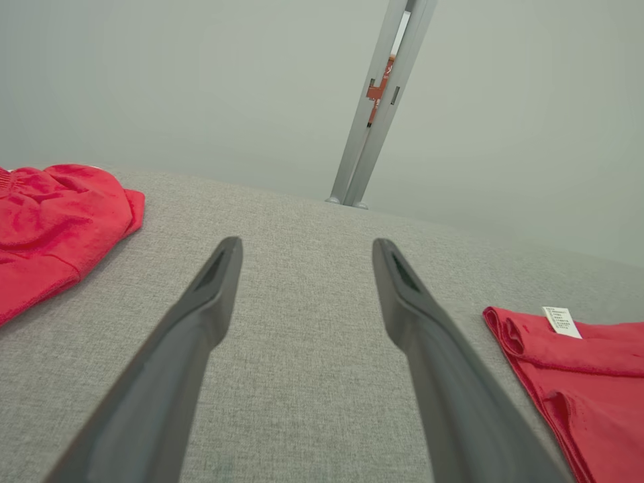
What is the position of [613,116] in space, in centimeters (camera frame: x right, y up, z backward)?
(63.2, 27.2, -72.3)

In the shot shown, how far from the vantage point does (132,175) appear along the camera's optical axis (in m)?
0.369

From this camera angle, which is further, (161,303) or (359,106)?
(359,106)

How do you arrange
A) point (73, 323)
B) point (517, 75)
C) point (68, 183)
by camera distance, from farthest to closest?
point (517, 75) → point (68, 183) → point (73, 323)

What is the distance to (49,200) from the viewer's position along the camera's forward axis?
0.746 feet

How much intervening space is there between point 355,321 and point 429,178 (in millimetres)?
590

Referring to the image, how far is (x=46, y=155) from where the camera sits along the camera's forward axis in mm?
637

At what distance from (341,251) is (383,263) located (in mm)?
238

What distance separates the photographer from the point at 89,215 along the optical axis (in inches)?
9.23

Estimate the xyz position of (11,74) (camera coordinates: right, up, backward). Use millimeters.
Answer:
(-589, 318, -545)

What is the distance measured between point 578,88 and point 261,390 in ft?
2.777

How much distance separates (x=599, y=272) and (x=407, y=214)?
39.1 cm

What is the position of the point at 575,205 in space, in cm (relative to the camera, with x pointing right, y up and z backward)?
(63.0, 9.0, -84.6)

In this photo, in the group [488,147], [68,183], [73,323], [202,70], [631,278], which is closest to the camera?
[73,323]

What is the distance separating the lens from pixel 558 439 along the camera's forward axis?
0.713ft

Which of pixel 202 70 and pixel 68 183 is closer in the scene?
pixel 68 183

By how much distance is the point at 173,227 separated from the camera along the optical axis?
294mm

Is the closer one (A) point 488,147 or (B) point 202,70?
(B) point 202,70

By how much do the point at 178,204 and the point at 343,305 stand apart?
20.1cm

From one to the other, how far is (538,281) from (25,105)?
912 millimetres

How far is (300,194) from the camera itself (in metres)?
0.753

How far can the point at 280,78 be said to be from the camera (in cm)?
60.9

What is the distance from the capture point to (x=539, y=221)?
863 millimetres
